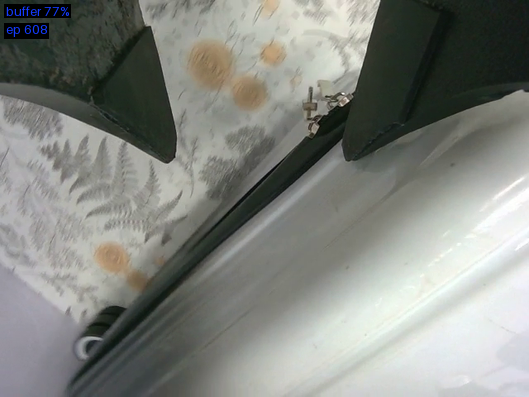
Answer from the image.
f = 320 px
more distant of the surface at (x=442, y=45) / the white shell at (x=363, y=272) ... The white shell at (x=363, y=272)
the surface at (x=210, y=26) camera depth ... 0.27 m
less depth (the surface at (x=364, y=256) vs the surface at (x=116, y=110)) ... The surface at (x=116, y=110)
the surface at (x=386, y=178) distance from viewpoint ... 0.13 m
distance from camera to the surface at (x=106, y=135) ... 0.31 m
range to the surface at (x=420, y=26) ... 0.08 m
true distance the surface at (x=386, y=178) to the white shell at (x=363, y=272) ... 0.04 m
